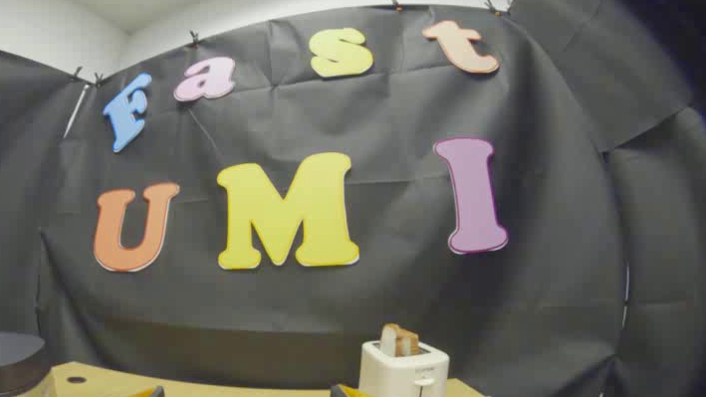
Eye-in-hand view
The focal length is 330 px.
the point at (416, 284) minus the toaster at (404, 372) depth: 0.244 m
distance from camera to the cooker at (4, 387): 0.140 m
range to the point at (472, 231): 0.720 m
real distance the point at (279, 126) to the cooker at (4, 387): 0.908 m
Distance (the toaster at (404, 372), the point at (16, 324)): 1.253 m
